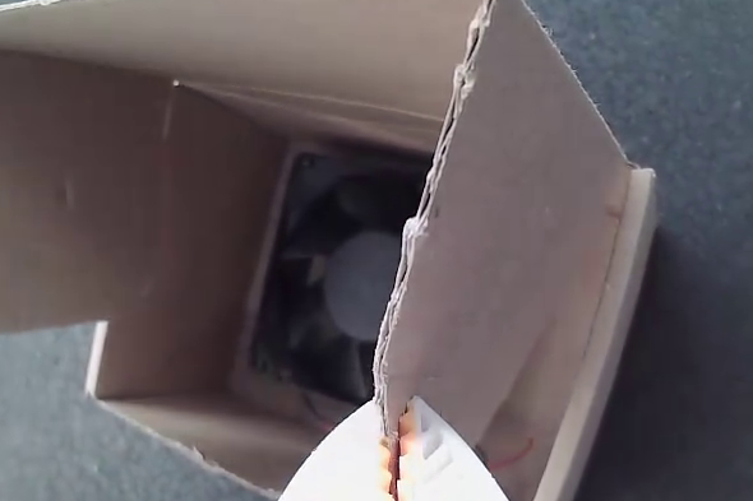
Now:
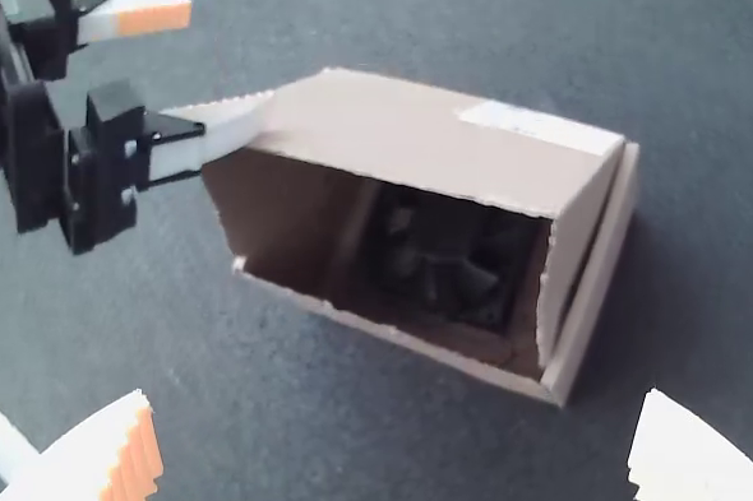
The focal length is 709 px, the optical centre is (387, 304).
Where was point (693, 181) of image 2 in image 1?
[739, 175]
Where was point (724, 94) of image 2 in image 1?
out of view
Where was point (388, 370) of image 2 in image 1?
hidden
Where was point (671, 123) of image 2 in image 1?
[702, 84]
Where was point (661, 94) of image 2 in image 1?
[683, 41]
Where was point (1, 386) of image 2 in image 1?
out of view
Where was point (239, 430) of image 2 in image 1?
out of view
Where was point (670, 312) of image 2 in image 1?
[711, 382]
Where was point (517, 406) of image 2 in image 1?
out of view
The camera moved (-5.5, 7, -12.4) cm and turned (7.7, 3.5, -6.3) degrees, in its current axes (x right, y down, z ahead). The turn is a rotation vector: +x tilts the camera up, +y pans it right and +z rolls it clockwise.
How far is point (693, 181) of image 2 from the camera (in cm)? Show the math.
In image 1: (739, 175)
Lens distortion: too large to triangulate
Depth by eye ≈ 37.9 cm
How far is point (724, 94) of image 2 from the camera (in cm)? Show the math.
In image 1: out of view, so can't triangulate
Depth by eye ≈ 38.4 cm
